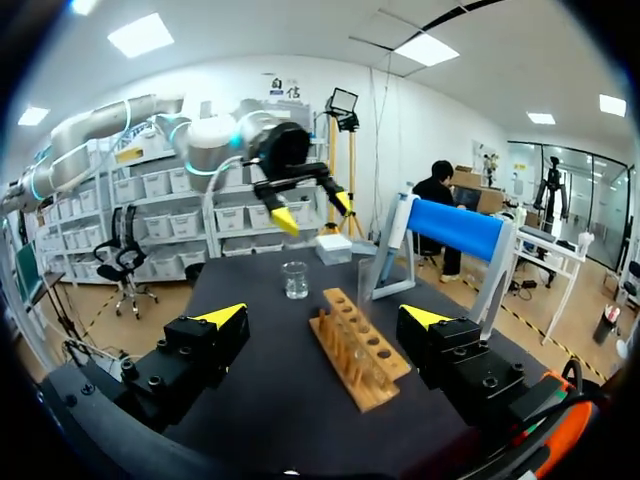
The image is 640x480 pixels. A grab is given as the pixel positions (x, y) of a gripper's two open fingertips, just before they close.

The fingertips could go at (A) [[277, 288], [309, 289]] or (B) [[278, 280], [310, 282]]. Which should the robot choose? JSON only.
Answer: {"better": "B", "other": "misses"}

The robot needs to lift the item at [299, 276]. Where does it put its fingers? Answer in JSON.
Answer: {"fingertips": [[279, 278], [311, 276]]}

